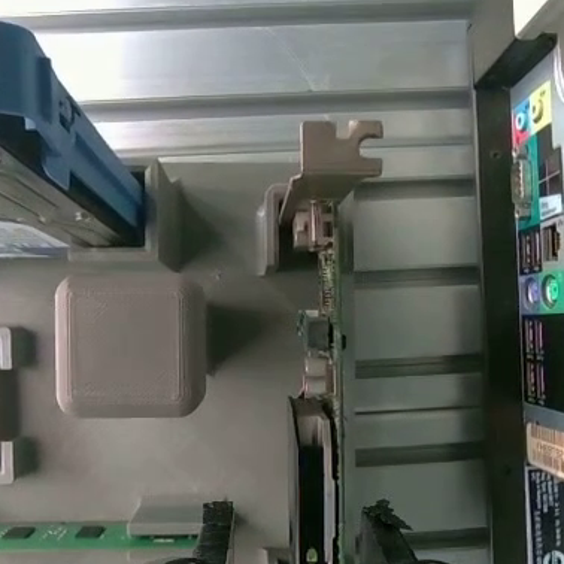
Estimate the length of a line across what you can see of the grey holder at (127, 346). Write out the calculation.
Actual size ≈ 2.9 cm
Edges: (131, 270), (131, 417)
Apparent size = 417 - 270 = 147 px
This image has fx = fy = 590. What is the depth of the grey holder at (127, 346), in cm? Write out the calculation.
Distance = focal length * actual size / apparent size = 590 * 2.9 / 147 = 11.6 cm
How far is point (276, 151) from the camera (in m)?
0.260
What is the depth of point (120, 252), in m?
0.213
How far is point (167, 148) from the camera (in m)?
0.260
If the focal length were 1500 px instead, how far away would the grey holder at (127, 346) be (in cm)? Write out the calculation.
Distance = focal length * actual size / apparent size = 1500 * 2.9 / 147 = 29.6 cm
